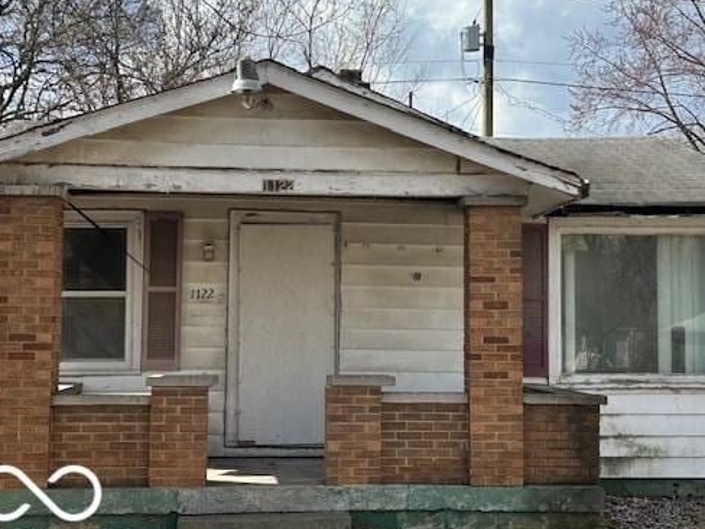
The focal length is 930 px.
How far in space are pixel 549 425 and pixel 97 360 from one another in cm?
435

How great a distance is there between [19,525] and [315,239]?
12.4 feet

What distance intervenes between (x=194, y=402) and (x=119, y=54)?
10.9m

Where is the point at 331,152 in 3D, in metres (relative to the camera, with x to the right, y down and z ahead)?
(-0.16, -0.88, 7.25)

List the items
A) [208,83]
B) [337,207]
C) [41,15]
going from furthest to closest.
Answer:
[41,15] > [337,207] > [208,83]

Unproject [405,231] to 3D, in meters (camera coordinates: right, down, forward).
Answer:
(0.53, -0.32, 9.21)

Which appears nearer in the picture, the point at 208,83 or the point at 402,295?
the point at 208,83

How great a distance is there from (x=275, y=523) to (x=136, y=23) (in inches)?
471

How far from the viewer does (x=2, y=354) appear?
6963mm

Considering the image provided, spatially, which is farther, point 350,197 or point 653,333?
point 653,333

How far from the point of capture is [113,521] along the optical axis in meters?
7.02

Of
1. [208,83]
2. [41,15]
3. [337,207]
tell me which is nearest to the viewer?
[208,83]

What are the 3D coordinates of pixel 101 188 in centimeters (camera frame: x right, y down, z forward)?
(-193, -59, 717)

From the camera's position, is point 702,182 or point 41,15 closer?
point 702,182

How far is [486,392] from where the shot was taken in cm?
726

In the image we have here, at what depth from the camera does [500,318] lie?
288 inches

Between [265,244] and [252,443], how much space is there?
193 centimetres

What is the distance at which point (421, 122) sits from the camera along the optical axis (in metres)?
7.02

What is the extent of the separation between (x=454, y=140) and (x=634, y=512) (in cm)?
392

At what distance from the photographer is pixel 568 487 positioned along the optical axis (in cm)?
728

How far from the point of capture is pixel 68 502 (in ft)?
22.8

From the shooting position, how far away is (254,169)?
717 cm

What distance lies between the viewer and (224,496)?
7045 mm
